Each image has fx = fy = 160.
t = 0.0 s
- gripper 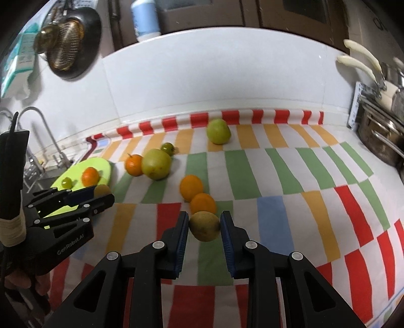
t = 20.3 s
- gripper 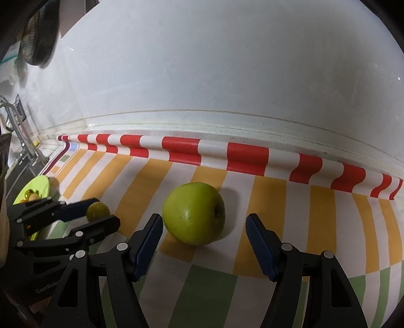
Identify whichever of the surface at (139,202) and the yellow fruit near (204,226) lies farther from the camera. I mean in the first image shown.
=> The surface at (139,202)
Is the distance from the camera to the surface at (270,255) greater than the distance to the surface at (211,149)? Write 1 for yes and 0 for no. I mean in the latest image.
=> 0
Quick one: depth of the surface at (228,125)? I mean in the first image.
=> 0.366 m
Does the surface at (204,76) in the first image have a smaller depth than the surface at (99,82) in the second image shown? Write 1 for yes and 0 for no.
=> 0
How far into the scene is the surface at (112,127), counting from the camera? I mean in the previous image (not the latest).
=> 0.378 m
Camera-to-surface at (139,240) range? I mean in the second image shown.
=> 0.080 m
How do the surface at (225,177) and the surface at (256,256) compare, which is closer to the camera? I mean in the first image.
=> The surface at (256,256)
